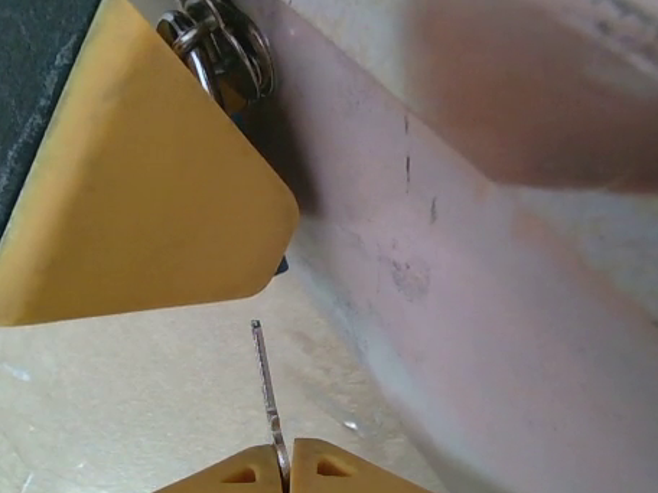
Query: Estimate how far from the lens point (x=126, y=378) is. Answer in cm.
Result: around 19cm
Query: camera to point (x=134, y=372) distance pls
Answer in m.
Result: around 0.19m
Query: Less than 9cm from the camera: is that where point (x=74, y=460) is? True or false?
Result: false
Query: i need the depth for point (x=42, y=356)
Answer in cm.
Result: around 20cm
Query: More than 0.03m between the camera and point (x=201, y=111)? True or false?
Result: true
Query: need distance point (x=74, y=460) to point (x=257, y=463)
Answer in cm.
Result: around 13cm
